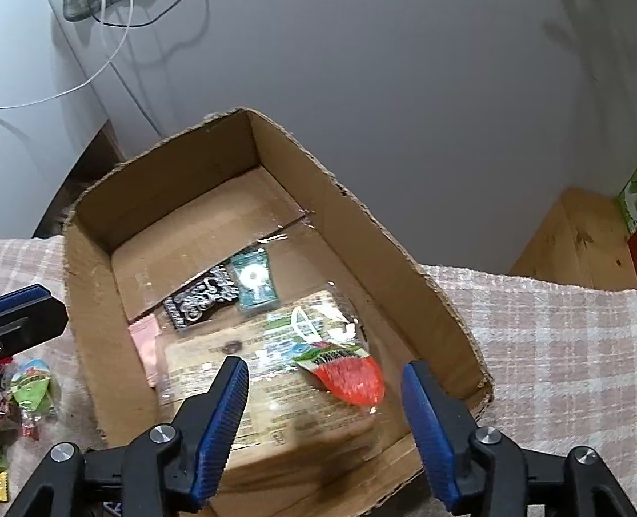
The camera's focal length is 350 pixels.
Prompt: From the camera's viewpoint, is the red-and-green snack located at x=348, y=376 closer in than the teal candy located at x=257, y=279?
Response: Yes

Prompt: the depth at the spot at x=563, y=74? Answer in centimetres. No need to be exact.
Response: 39 cm

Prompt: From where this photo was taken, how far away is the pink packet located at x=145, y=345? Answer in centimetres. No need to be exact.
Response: 21 cm

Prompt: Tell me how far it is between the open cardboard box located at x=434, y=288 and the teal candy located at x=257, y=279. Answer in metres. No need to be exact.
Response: 0.12 m

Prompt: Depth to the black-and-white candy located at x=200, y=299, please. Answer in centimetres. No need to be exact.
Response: 23 cm

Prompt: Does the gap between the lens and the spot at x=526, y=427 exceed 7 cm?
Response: Yes

